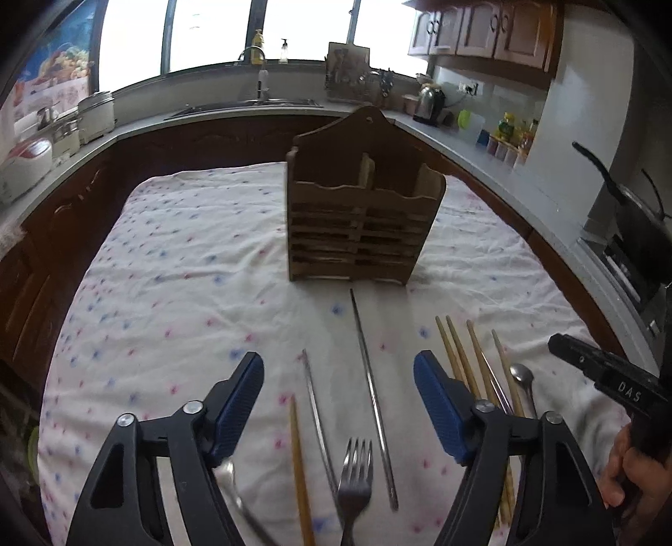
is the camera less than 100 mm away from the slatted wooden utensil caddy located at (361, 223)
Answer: Nope.
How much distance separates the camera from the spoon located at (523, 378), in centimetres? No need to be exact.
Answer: 23 cm.
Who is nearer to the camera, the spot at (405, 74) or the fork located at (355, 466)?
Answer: The fork located at (355, 466).
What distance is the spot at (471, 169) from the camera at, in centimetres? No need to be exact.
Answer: 65 cm.
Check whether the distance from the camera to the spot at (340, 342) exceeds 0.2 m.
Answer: Yep.
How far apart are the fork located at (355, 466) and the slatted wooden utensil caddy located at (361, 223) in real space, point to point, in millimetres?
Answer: 212 mm.
